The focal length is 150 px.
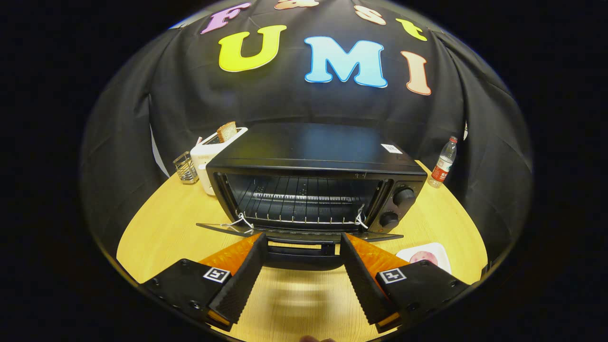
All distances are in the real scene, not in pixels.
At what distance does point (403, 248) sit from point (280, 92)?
68.7cm

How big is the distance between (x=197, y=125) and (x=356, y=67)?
772 mm

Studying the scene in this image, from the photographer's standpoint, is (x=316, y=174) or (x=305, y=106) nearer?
(x=316, y=174)

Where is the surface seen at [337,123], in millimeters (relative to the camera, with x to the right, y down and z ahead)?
(119, -237, 599)

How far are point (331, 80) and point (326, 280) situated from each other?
0.700m

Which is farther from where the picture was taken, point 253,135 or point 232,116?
point 232,116

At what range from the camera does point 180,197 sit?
0.368 meters

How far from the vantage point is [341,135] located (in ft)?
1.000

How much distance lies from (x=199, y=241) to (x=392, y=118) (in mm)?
848

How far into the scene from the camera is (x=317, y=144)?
25.4 centimetres

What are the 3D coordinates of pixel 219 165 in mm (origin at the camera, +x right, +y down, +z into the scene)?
(-124, -12, 189)

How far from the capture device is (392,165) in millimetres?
199

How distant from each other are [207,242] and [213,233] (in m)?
0.031

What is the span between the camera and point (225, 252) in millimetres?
89

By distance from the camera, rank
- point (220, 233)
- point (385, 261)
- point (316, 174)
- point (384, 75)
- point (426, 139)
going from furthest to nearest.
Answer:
point (426, 139) > point (384, 75) > point (220, 233) > point (316, 174) > point (385, 261)

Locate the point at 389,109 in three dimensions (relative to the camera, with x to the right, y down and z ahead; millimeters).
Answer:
(362, -329, 557)

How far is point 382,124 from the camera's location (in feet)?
1.964

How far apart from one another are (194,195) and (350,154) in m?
0.466

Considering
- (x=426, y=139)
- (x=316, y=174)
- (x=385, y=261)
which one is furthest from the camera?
(x=426, y=139)

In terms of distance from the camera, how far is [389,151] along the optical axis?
0.799 ft

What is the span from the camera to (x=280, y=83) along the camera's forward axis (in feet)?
1.626

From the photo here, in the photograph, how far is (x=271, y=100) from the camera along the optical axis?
53.3 cm
